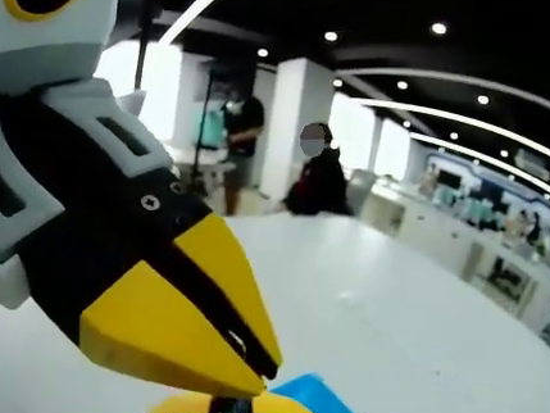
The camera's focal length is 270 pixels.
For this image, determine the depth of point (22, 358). 18 centimetres
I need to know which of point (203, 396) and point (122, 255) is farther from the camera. point (203, 396)
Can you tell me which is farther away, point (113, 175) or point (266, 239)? point (266, 239)
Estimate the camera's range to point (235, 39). 346 centimetres
